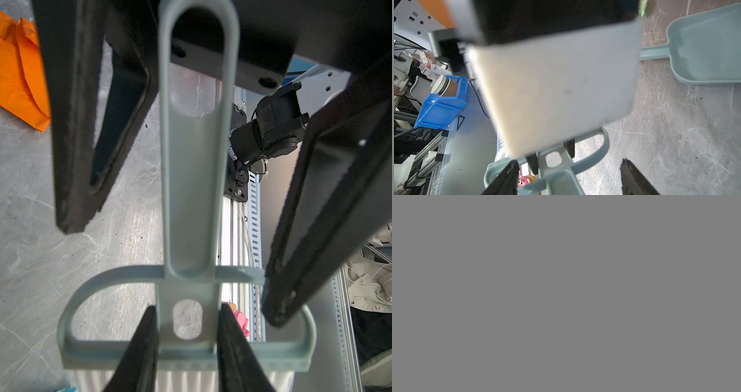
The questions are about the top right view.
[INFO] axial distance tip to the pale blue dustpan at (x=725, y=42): 0.171 m
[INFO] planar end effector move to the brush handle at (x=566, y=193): 0.000 m left, then 0.008 m down
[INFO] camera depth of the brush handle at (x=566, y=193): 0.089 m
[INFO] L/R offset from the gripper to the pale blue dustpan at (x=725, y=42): 0.243 m right
